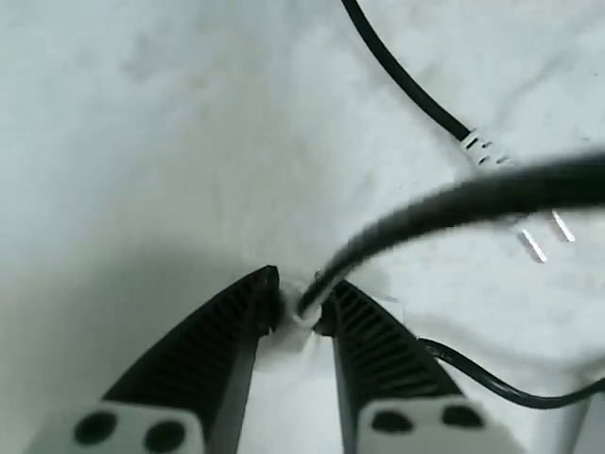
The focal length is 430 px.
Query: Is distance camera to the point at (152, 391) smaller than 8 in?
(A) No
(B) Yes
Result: B
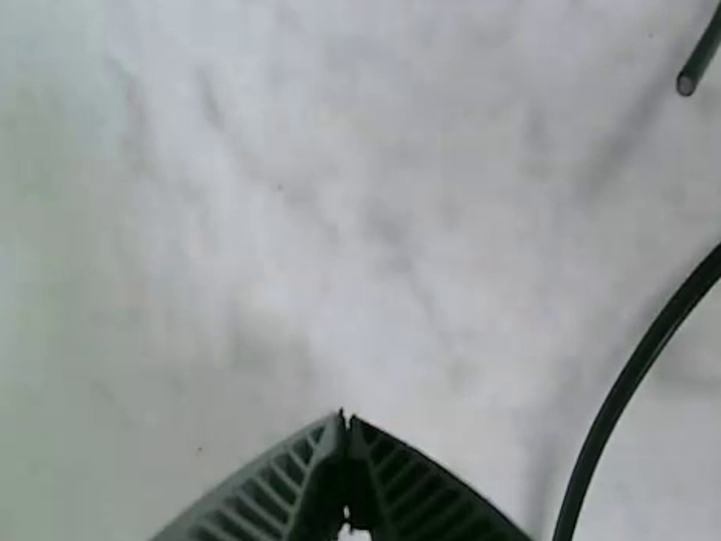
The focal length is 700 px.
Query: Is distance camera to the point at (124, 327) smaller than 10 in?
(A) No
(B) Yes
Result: B
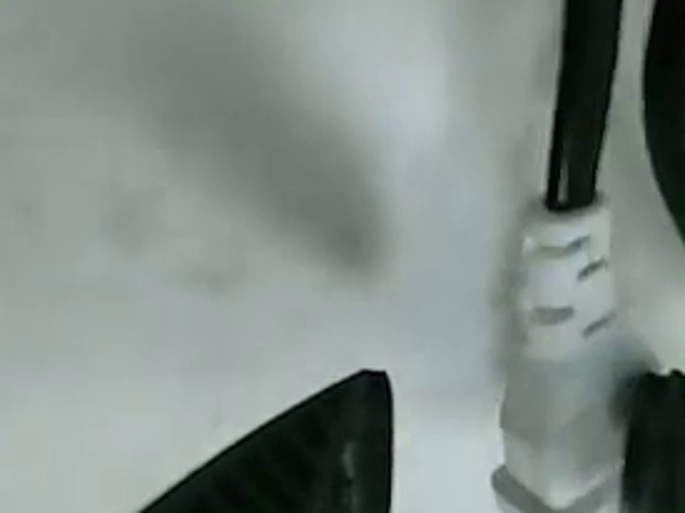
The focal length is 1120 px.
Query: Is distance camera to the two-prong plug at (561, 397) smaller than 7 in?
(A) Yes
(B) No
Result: A
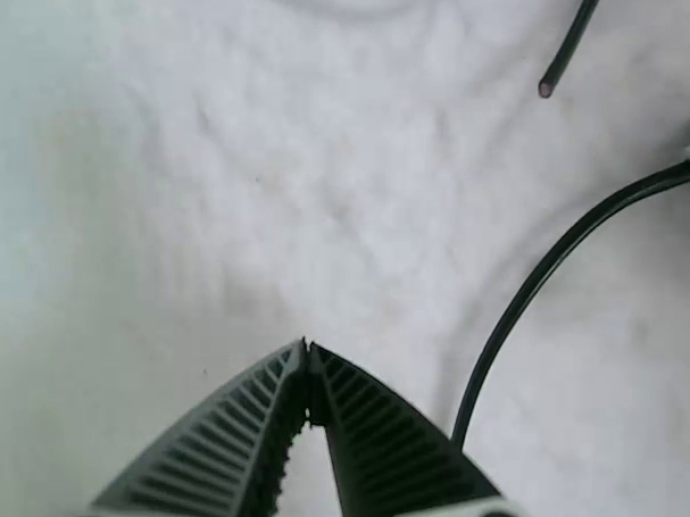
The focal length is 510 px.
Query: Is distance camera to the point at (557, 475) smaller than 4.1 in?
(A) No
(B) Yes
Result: A
